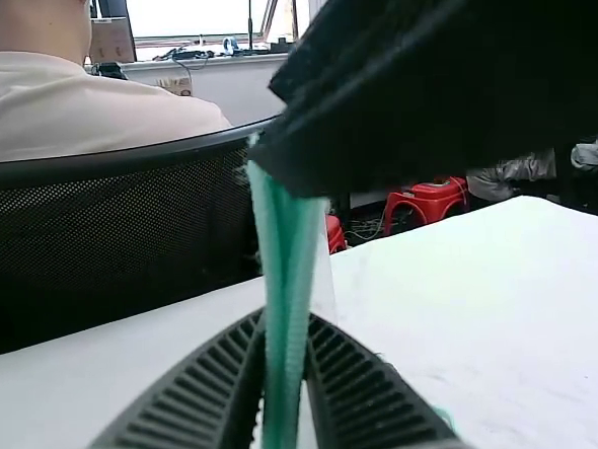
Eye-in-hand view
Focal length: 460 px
deeper object, the point at 329,408 vs the point at 546,98: The point at 329,408.
the point at 524,52–the teal pouch near 285,245 distance: 3.0 inches.
3D distance between the point at 218,399 and the point at 329,408: 0.9 inches.
the point at 419,430 range from camera: 3.3 inches.
distant one of the point at 218,399, the point at 524,52: The point at 218,399.
viewer distance to the teal pouch near 285,245: 4.2 inches.
lens-to-point at 233,410 distance: 3.7 inches.
distance the point at 419,430 to the point at 190,390: 1.8 inches.
